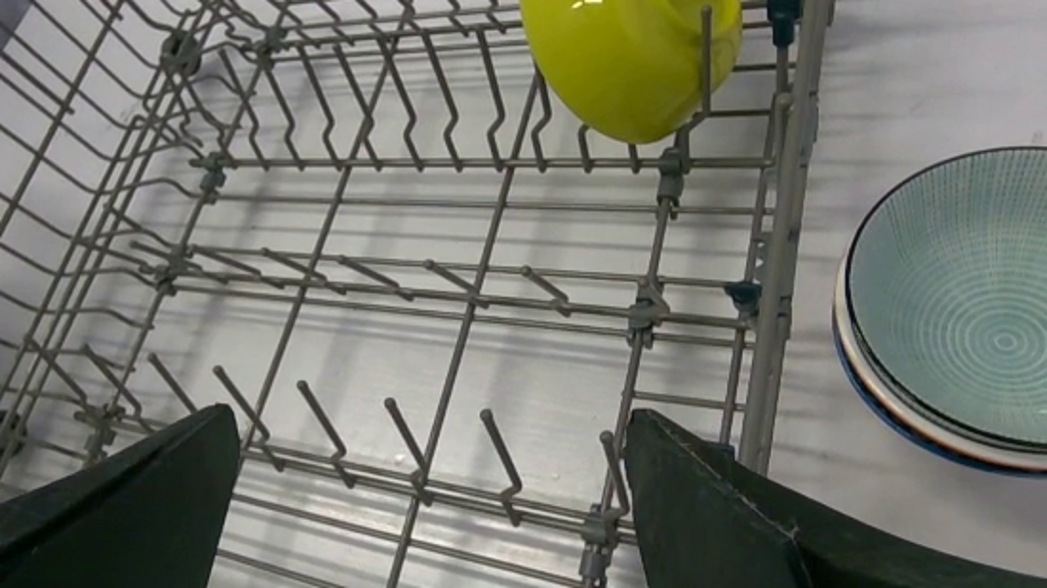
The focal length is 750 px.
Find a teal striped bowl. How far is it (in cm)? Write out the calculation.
Pixel: (952, 316)
Opposite edges: (939, 162), (939, 453)
Apparent size = 453 - 162 = 291 px
Real size ≈ 10.7 cm
Distance = focal length · real size / apparent size = 750 · 10.7 / 291 = 27.6 cm
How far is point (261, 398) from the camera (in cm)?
43.0
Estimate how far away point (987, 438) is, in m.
0.24
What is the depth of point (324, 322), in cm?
44.4
